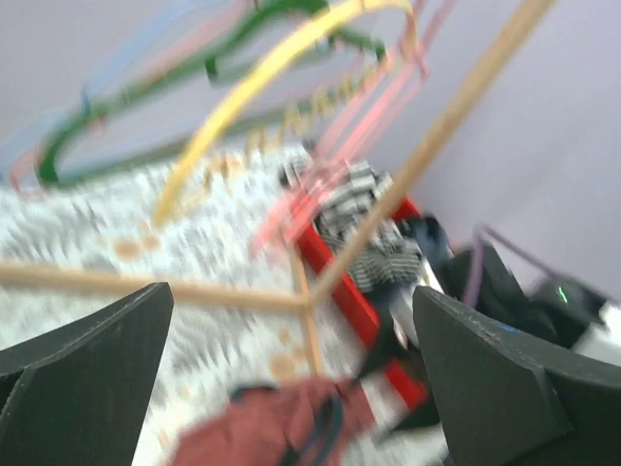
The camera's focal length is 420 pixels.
**How far does the camera sit from pixel (357,416)?**
58.5 cm

**the depth at pixel (436,364)?**
12.6 cm

**Need the closer of pixel (464,263) and pixel (357,343) to the camera.**
pixel (464,263)

**distance camera pixel (422,42)**
80.9 cm

**Could you estimate how far pixel (420,429) is from the camera?**
43.7 cm

**Where along the depth axis is pixel (175,325), counting from the camera?**
60.9 cm

